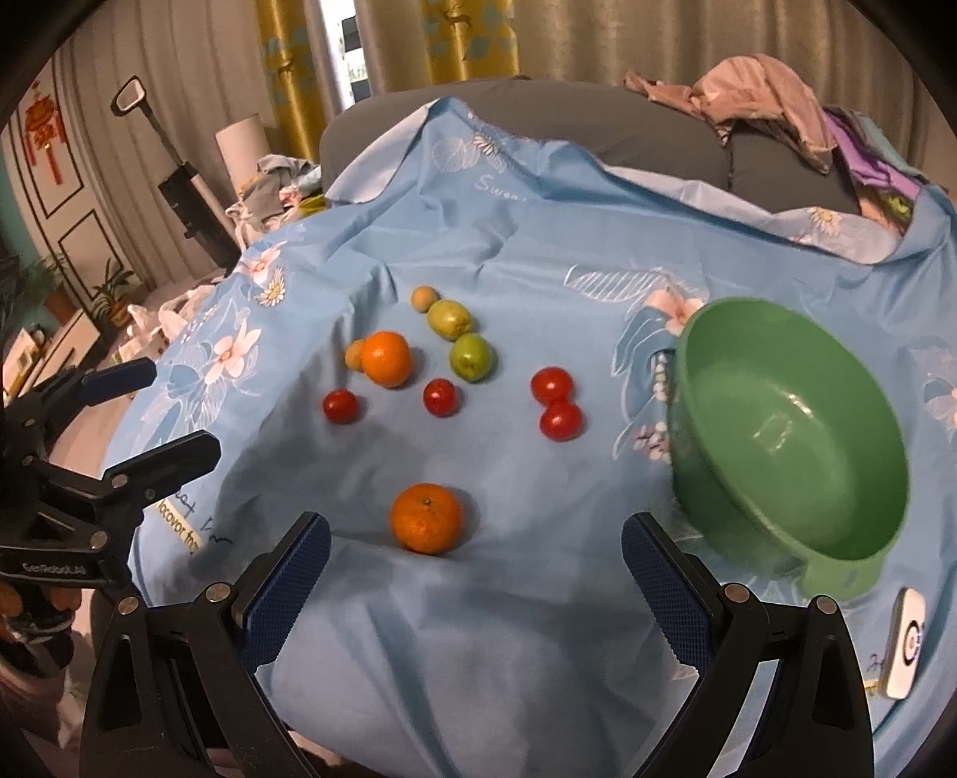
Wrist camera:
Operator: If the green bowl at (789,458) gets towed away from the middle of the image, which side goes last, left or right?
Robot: left
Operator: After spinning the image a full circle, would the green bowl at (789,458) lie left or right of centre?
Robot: right
